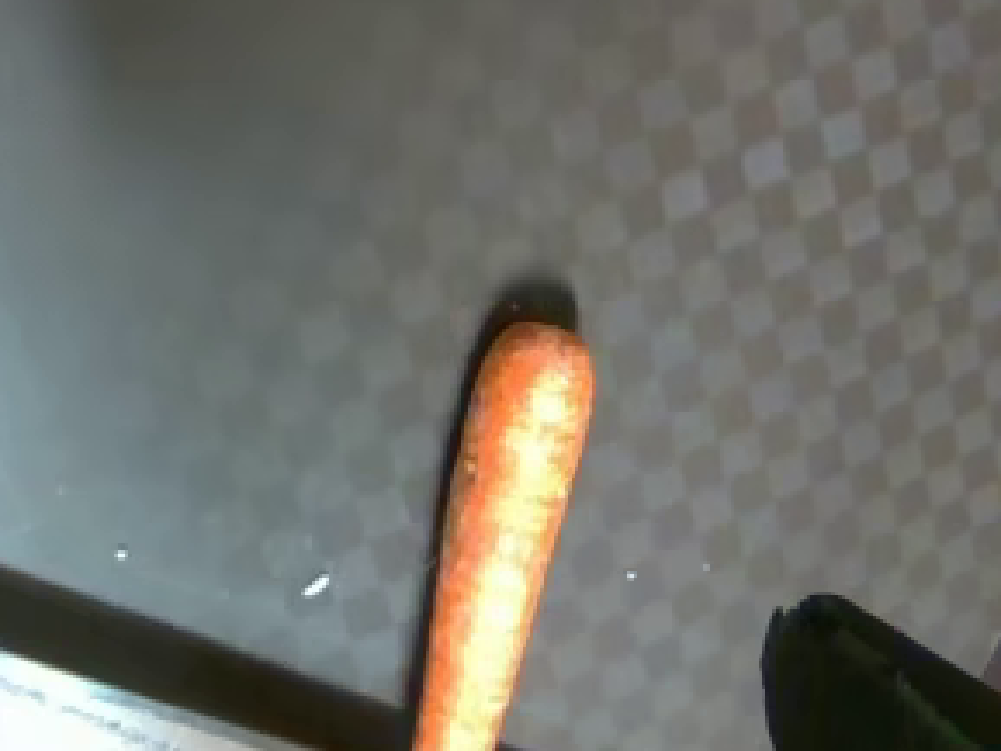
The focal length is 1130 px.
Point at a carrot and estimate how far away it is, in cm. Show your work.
Position in the image: (503, 496)
Edges: (436, 586), (534, 608)
Apparent span = √((534 - 436)² + (608 - 586)²) = 100 px
Actual span ≈ 2.4 cm
Depth = focal length × actual span / apparent span = 1130 × 2.4 / 100 = 27.1 cm
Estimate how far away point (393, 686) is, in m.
0.295
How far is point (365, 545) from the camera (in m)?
0.285
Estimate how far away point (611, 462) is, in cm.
29.9
